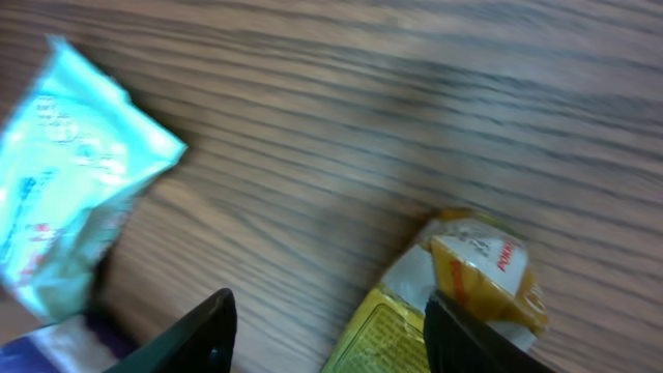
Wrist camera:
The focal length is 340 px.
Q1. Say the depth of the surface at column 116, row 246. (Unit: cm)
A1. 18.4

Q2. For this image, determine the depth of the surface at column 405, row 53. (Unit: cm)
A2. 13.3

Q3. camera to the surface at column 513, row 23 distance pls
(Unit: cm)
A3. 12.3

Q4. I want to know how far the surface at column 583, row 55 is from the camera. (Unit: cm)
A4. 11.9

